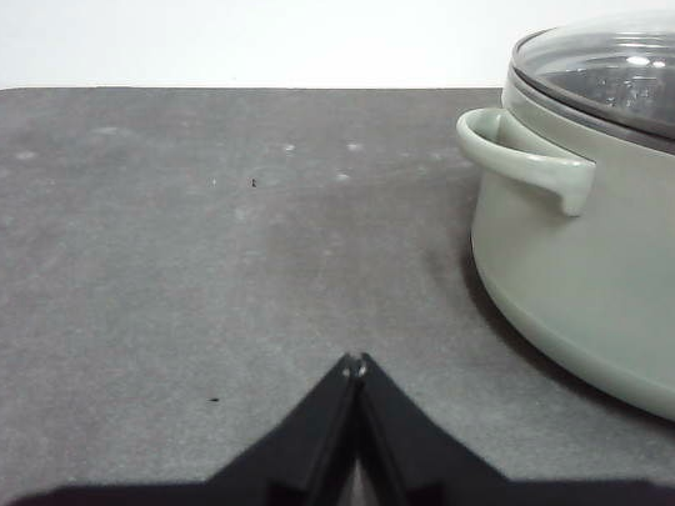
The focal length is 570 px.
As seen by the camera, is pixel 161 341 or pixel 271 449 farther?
pixel 161 341

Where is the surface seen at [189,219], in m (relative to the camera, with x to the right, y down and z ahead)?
(-0.111, -0.025, 0.431)

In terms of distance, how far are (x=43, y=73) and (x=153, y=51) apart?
0.449ft

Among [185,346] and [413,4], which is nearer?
[185,346]

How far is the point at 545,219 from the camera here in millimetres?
248

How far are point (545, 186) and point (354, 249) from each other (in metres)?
0.185

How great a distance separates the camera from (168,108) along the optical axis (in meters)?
0.648

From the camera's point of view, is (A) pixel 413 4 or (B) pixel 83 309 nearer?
(B) pixel 83 309

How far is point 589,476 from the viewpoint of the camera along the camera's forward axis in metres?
0.242

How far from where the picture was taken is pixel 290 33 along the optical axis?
69.5cm

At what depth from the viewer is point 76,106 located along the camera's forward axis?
2.124ft

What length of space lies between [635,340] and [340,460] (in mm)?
180

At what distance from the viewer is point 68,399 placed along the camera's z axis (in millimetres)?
279

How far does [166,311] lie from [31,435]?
9.7cm

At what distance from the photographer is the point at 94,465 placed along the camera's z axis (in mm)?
247

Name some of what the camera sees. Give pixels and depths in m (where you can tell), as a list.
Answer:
- lid [646, 70]
- pot [621, 271]: 0.227 m

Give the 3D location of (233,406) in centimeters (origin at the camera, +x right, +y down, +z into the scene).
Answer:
(-5.0, 7.4, 27.4)

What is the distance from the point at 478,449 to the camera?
25.4 cm
